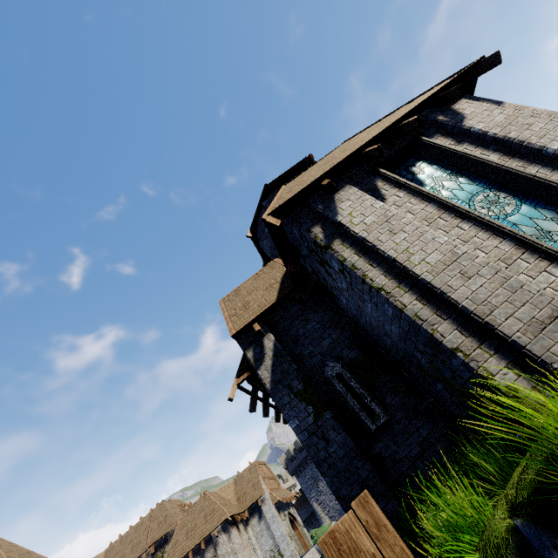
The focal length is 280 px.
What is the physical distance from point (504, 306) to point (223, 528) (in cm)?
2957

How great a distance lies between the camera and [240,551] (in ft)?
74.3

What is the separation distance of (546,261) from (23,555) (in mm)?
48344

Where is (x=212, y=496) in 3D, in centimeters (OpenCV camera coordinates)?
(-631, 2059, 2641)

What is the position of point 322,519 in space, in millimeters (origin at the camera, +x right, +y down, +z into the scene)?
(6618, 36832, 42781)

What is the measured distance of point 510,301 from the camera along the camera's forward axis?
164 inches

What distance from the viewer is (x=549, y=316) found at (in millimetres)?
3896

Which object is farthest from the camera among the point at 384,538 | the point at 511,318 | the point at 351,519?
the point at 384,538

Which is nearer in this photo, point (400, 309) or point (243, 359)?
point (400, 309)

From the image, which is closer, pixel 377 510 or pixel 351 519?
pixel 351 519

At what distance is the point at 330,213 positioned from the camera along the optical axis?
6.24 metres

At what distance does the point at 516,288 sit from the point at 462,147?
3.90 metres

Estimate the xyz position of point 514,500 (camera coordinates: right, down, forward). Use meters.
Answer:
(2.47, 2.32, 2.93)

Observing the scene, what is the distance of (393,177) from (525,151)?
2.57 metres

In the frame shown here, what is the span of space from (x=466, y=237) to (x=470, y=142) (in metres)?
2.87

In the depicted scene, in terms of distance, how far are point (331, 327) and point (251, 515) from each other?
90.5ft

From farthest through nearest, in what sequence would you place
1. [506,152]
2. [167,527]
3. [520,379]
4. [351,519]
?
[167,527]
[506,152]
[520,379]
[351,519]

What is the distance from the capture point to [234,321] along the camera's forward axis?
9250mm

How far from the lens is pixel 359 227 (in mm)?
5762

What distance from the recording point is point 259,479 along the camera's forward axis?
27641 millimetres

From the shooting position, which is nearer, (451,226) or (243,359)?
(451,226)

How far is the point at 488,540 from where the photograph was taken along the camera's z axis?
2852 mm

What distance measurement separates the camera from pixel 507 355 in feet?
13.0
